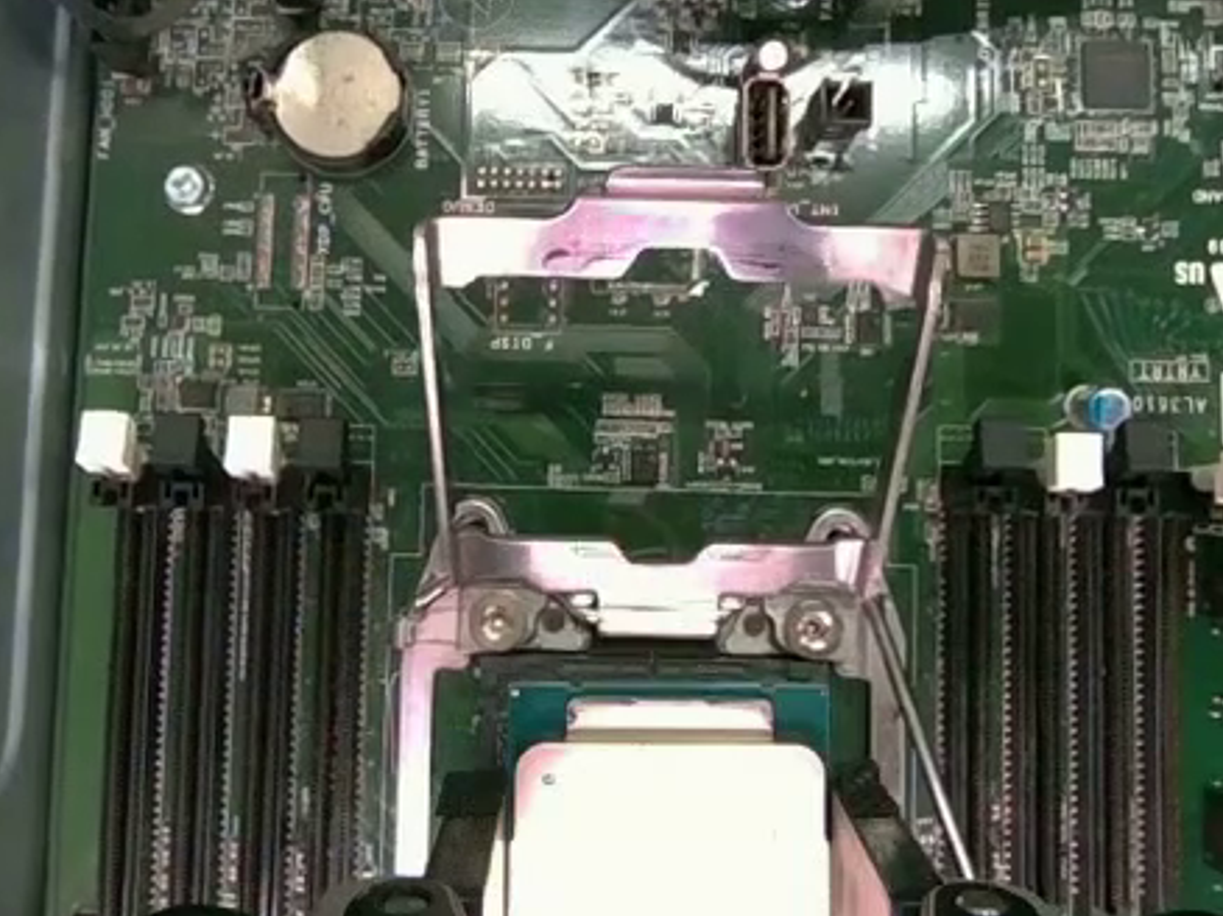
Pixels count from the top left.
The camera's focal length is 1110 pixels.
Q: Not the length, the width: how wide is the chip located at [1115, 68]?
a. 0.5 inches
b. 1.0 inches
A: a.
